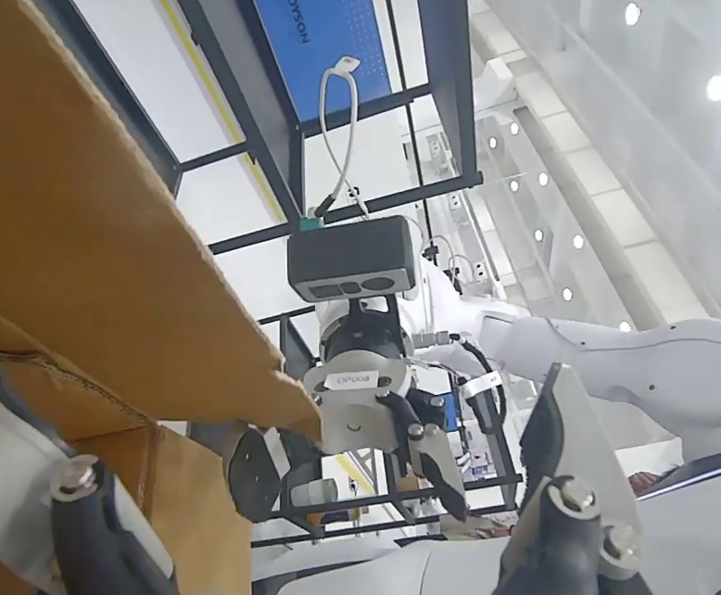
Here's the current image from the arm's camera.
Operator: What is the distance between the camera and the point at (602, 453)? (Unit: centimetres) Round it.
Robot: 10 cm
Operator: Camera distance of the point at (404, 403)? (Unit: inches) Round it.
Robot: 10 in
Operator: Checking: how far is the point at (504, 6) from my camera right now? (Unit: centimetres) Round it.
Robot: 531 cm
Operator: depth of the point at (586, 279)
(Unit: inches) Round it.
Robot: 216 in
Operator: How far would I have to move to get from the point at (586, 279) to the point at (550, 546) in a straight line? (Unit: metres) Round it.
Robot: 6.05 m
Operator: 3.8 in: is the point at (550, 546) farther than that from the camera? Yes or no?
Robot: No
